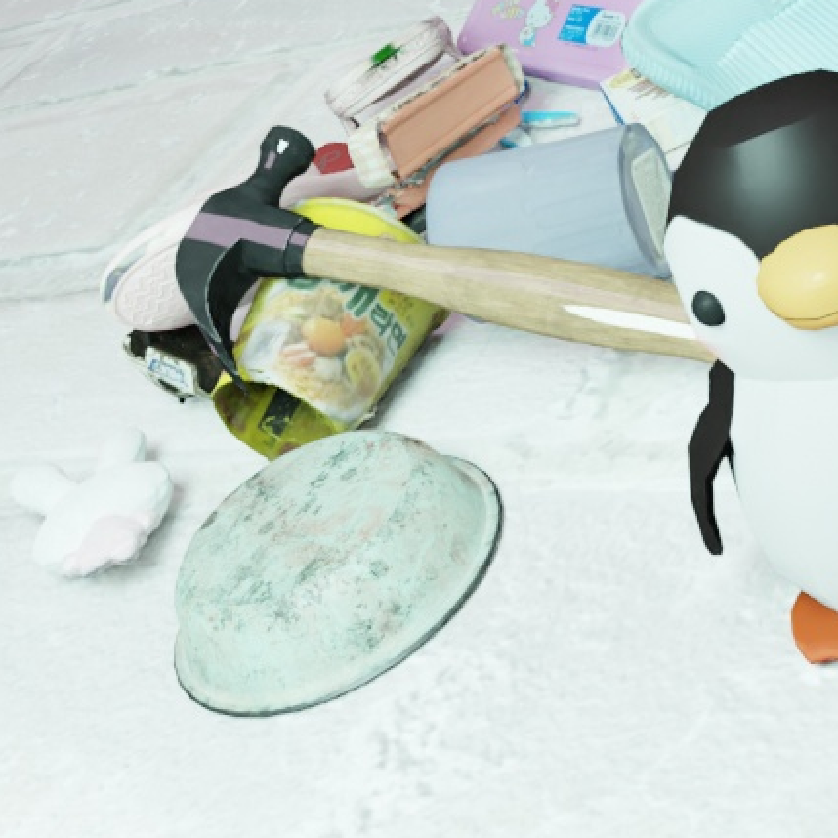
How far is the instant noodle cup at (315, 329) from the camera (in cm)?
88.3
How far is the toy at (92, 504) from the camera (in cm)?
88.0
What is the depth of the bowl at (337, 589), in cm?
77.0
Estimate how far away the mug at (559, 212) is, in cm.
90.7
